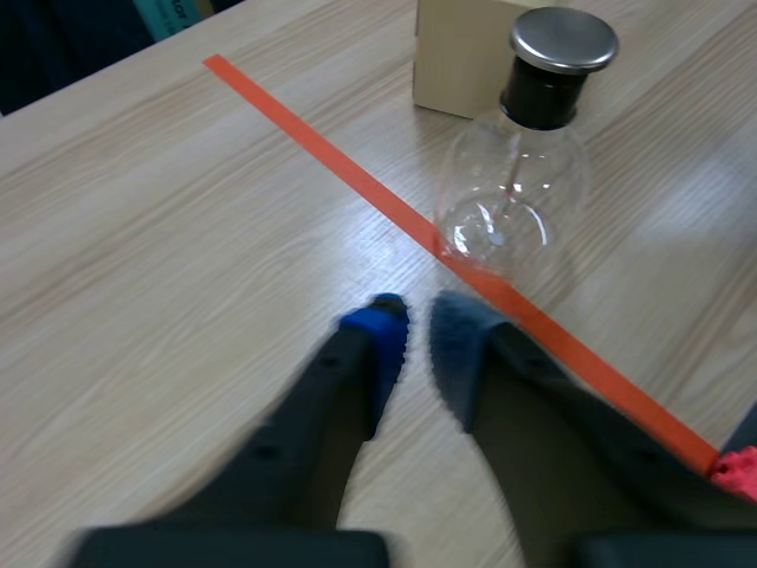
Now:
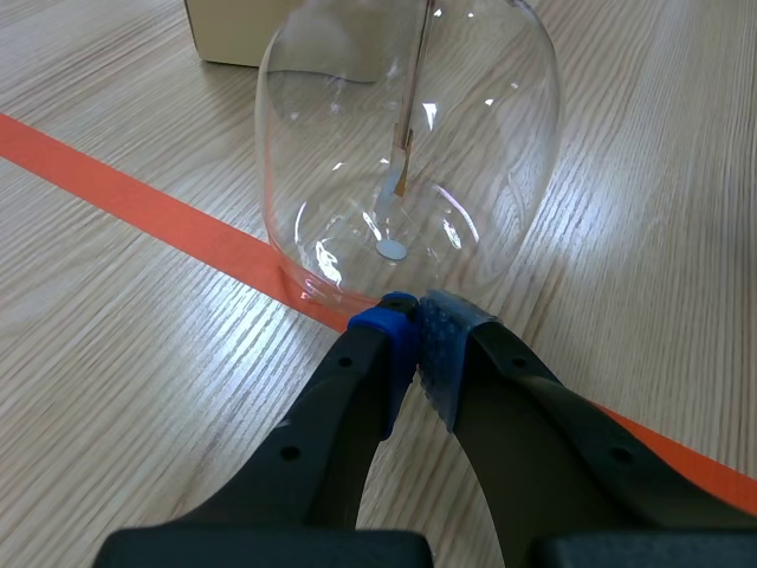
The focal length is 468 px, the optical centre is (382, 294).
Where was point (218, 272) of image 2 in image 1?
[404, 233]
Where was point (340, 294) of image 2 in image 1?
[463, 256]
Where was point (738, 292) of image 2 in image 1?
[702, 310]
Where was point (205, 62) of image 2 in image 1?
[415, 105]
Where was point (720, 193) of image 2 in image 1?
[729, 247]
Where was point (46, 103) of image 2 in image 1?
[329, 121]
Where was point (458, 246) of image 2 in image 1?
[534, 244]
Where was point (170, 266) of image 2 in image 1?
[382, 225]
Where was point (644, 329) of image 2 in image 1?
[626, 314]
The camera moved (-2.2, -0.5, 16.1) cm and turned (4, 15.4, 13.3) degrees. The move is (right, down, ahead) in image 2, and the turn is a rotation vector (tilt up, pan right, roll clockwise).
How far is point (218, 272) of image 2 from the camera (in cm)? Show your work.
Same point in image 1: (404, 233)
Lens distortion: small
With the camera's turn undone = (404, 233) rotated by (-4, -15.4, -13.3) degrees = (267, 276)
Parallax in x = 267 - 218 = 49 px
Pixels from centre = 267 - 382 = -115 px
Depth = (focal length * move right - pixels from centre * move ahead) / parallax = (468 * (-2.2) - (-115) * 16.1) / 49 = (-1029.6 - (-1851.5)) / 49 = 821.9 / 49 = 16.8 cm
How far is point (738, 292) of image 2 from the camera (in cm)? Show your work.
Same point in image 1: (702, 310)
Lens distortion: small
With the camera's turn undone = (702, 310) rotated by (-4, -15.4, -13.3) degrees = (543, 287)
Parallax in x = 543 - 738 = -195 px
Pixels from centre = 543 - 382 = 161 px
Depth = (focal length * move right - pixels from centre * move ahead) / parallax = (468 * (-2.2) - 161 * 16.1) / (-195) = (-1029.6 - 2592.1) / (-195) = -3621.7 / (-195) = 18.6 cm
